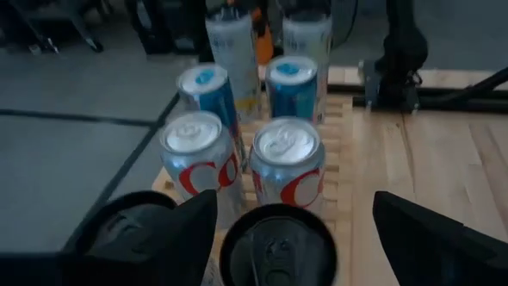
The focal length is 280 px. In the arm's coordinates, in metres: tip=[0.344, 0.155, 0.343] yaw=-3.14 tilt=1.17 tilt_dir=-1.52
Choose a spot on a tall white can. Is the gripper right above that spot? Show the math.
Tall white can: pixel (306, 25)
Spot straight below the gripper: (306, 243)
Error right in the image ≈ 0.020 m
Error up in the image ≈ 0.251 m
Image right, in the arm's axes = (cos(yaw), sin(yaw)) = (cos(-3.14), sin(-3.14)) = (-1.000, -0.002)
Image up, in the arm's axes = (-sin(yaw), cos(yaw)) = (0.002, -1.000)
Move = error right × image right + error up × image up = 0.020 × (-1.000, -0.002) + 0.251 × (0.002, -1.000) = (-0.019, -0.251) m
Target = tip + move = (0.344, 0.155) + (-0.019, -0.251) = (0.325, -0.096) m
Distance to move = √((-0.019)² + (-0.251)²) = 0.252 m
Lined up (within 0.02 m)? 0.252 ≥ 0.02, so no
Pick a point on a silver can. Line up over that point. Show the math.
Silver can: pixel (288, 150)
Spot straight below the gripper: (306, 243)
Error right in the image ≈ -0.008 m
Error up in the image ≈ 0.096 m
Image right, in the arm's axes = (cos(yaw), sin(yaw)) = (cos(-3.14), sin(-3.14)) = (-1.000, -0.002)
Image up, in the arm's axes = (-sin(yaw), cos(yaw)) = (0.002, -1.000)
Move = error right × image right + error up × image up = -0.008 × (-1.000, -0.002) + 0.096 × (0.002, -1.000) = (0.008, -0.096) m
Target = tip + move = (0.344, 0.155) + (0.008, -0.096) = (0.352, 0.059) m
Distance to move = √(0.008² + (-0.096)²) = 0.096 m
Already lined up (within 0.02 m)? 0.096 ≥ 0.02, so no
